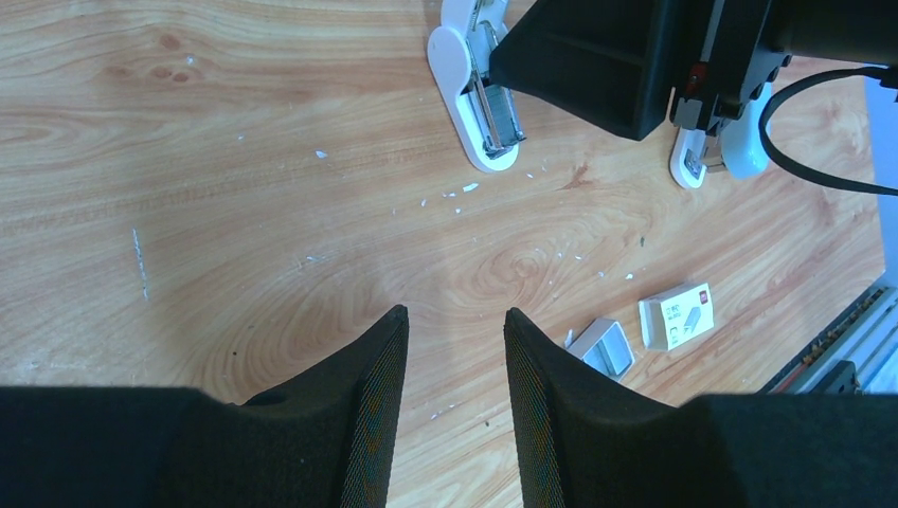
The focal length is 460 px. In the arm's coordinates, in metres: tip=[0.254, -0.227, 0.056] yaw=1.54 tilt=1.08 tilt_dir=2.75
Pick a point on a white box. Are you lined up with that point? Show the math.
White box: at (678, 311)
Where the gripper would land if lowered straight down: (391, 311)
Error right in the image ≈ 0.183 m
Error up in the image ≈ 0.001 m
Image right, in the arm's axes = (cos(yaw), sin(yaw)) = (cos(1.54), sin(1.54)) = (0.031, 1.000)
Image up, in the arm's axes = (-sin(yaw), cos(yaw)) = (-1.000, 0.031)
Move = error right × image right + error up × image up = 0.183 × (0.031, 1.000) + 0.001 × (-1.000, 0.031) = (0.005, 0.183) m
Goal = tip + move = (0.254, -0.227) + (0.005, 0.183) = (0.259, -0.044) m
Length of the move = √(0.005² + 0.183²) = 0.183 m
Lined up (within 0.02 m)? 0.183 ≥ 0.02, so no
